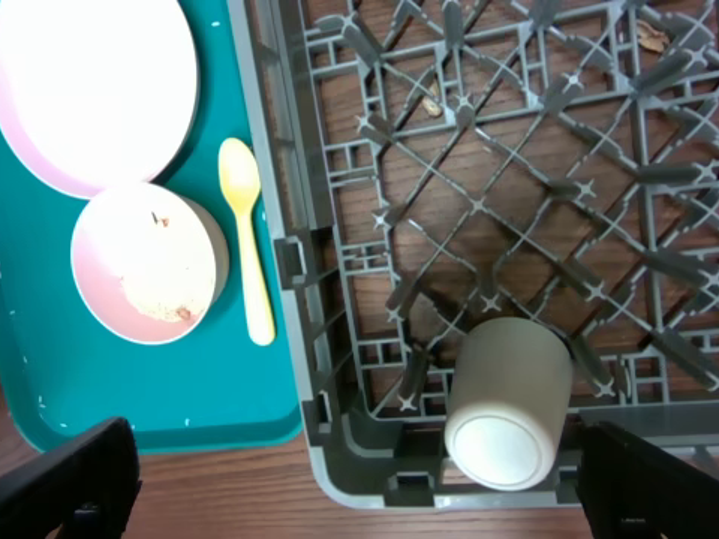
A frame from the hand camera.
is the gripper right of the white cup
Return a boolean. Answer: False
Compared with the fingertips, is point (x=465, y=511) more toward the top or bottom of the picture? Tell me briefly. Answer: Point (x=465, y=511) is closer to the bottom edge than the fingertips.
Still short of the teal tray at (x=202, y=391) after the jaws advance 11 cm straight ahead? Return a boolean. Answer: True
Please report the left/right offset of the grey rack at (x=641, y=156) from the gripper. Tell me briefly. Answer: For the grey rack: 17.5 cm right.
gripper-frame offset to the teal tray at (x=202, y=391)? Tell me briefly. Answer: Go 13.3 cm left, 19.7 cm down and 26.1 cm forward.
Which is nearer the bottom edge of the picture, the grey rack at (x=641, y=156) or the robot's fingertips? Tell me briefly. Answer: The robot's fingertips are closer to the bottom edge than the grey rack at (x=641, y=156).
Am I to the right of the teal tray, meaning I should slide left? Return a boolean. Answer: True
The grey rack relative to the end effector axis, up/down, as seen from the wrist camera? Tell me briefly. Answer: 1.0 cm up relative to the gripper axis.
